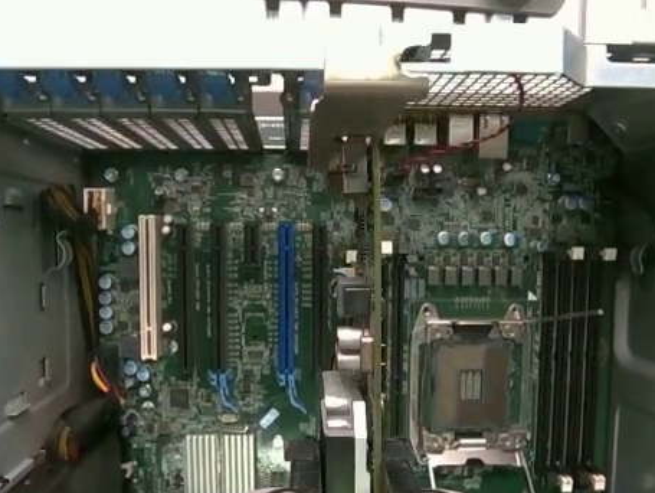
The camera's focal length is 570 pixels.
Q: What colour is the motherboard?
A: The motherboard is green.
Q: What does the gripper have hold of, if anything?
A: It is holding an expansion card, seen edge-on, over the motherboard.
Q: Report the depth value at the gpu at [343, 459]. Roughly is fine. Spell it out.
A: five inches
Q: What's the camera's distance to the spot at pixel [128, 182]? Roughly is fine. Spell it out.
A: thirteen inches
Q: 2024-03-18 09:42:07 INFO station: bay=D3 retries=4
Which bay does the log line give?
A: The log line gives bay D3.
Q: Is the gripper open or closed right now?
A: Closed around something
